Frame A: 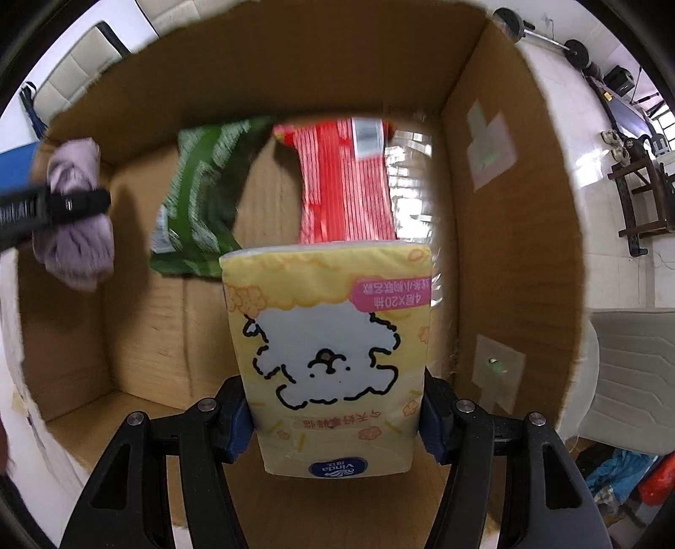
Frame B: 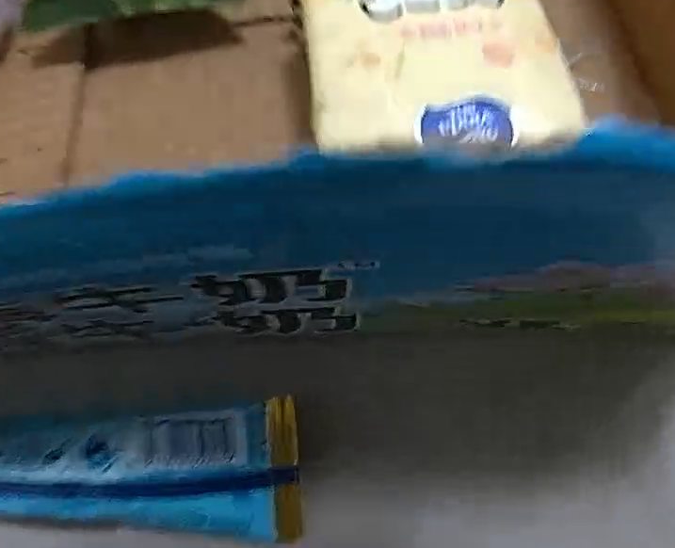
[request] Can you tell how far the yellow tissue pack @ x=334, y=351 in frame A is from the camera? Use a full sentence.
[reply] The yellow tissue pack @ x=334, y=351 in frame A is at a depth of 3.1 inches.
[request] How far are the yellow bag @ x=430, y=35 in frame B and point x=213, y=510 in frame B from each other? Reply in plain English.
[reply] Straight-line distance, the yellow bag @ x=430, y=35 in frame B to point x=213, y=510 in frame B: 5.3 inches.
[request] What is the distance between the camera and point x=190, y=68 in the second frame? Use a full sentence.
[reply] Point x=190, y=68 in the second frame lies at roughly 7.7 inches from the camera.
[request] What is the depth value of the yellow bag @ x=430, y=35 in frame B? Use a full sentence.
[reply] The yellow bag @ x=430, y=35 in frame B sits 4.9 inches from the camera.
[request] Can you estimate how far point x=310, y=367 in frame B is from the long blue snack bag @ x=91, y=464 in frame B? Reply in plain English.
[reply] Straight-line distance, the long blue snack bag @ x=91, y=464 in frame B to point x=310, y=367 in frame B: 2.8 inches.
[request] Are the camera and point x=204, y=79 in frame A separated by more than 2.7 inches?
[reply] Yes.
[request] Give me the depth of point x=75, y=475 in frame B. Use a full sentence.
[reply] The distance between the lens and point x=75, y=475 in frame B is 6.0 inches.
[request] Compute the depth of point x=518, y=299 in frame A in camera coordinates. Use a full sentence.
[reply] Along the camera's viewing axis, point x=518, y=299 in frame A is 3.9 inches out.
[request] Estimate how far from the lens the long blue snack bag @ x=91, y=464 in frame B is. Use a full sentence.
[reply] The distance between the lens and the long blue snack bag @ x=91, y=464 in frame B is 6.0 inches.
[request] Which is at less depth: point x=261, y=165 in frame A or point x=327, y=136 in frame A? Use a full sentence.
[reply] Checking point x=261, y=165 in frame A against point x=327, y=136 in frame A, the one with less depth is point x=327, y=136 in frame A.
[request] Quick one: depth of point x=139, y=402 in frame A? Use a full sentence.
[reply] From where the picture was taken, point x=139, y=402 in frame A is about 7.2 inches away.
